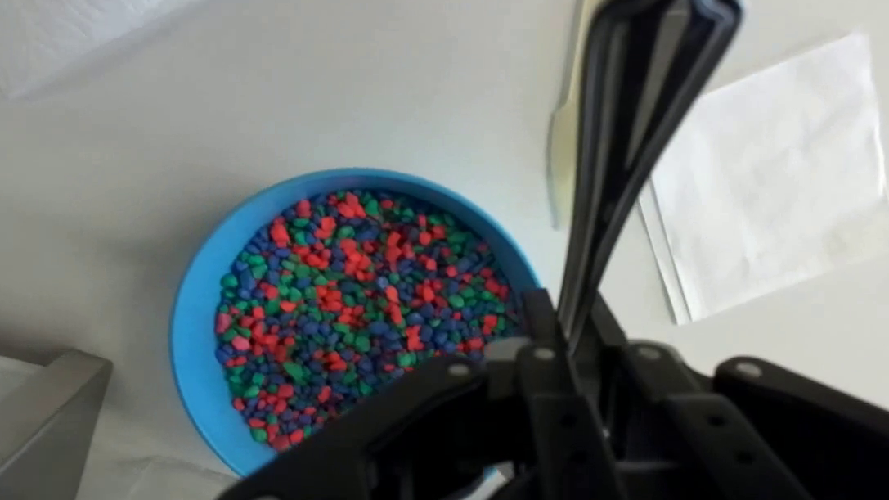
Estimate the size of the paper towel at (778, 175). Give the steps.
Real span ≈ 13.1 cm
Endpoints: (646, 223), (879, 139)
Apparent span = √((879 − 646)² + (223 − 139)²) = 248 px
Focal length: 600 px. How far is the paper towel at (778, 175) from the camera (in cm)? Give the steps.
Depth = focal length × real span ÷ apparent span = 600 × 13.1 ÷ 248 = 31.7 cm
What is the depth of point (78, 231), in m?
0.316
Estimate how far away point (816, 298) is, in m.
0.352
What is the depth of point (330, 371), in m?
0.318
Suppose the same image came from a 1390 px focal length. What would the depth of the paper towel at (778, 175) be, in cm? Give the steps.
Depth = focal length × real span ÷ apparent span = 1390 × 13.1 ÷ 248 = 73.4 cm
